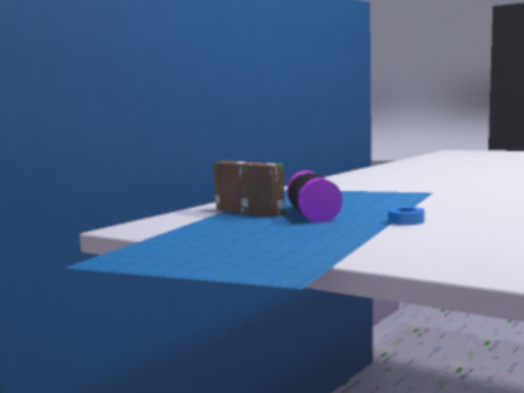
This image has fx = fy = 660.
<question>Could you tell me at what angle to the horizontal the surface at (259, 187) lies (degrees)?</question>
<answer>90</answer>
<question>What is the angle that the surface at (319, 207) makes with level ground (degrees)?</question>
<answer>90</answer>
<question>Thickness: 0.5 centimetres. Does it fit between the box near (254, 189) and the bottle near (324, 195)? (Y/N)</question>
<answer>Y.</answer>
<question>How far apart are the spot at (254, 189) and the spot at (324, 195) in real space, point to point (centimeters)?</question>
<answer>14.1</answer>
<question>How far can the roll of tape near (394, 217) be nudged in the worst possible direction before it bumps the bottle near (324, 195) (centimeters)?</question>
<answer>7.1</answer>
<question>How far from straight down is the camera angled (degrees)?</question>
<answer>82</answer>
